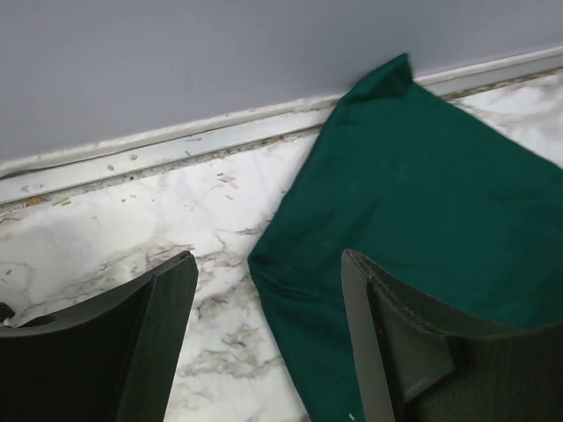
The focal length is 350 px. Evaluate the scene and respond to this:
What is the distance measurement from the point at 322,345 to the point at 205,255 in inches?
4.80

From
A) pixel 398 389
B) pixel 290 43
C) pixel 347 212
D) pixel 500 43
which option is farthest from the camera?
pixel 500 43

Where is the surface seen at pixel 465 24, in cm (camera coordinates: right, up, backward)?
(16.7, 17.7, -31.4)

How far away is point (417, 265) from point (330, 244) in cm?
8.5

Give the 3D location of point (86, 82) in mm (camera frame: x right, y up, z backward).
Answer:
(-134, 90, -230)

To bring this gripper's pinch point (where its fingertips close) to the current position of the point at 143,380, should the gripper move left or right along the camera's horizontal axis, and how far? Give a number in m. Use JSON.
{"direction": "left", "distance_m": 0.031}

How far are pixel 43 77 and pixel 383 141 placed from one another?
0.903 feet

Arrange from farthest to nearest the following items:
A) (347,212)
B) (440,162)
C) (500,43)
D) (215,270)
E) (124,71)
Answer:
1. (500,43)
2. (440,162)
3. (347,212)
4. (215,270)
5. (124,71)

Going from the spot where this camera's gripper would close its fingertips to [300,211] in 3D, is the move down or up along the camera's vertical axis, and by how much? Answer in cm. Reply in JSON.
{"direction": "up", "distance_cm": 2.2}

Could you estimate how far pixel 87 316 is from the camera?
0.254ft

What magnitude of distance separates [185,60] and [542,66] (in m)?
0.419

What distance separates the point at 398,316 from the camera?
0.259 feet

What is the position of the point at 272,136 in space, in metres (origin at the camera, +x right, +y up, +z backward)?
(-0.012, 0.077, -0.339)

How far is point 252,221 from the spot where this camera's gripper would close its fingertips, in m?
0.157

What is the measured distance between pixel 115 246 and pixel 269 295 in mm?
132

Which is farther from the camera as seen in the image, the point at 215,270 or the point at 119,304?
the point at 215,270

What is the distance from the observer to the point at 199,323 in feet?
0.914

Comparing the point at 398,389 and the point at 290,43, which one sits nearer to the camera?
the point at 398,389

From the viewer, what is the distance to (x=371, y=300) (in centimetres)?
10.2

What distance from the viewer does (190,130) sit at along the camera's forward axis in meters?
0.320

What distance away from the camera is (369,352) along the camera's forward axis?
10.6 centimetres

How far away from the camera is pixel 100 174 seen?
0.974 feet

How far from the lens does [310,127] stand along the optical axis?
13.70 inches

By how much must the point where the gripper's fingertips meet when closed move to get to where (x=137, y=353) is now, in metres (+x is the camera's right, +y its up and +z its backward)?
(-0.031, -0.017, 0.060)

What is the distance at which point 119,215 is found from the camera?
28.6cm

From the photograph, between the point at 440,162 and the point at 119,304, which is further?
the point at 440,162

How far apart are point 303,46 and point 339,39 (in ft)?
0.101
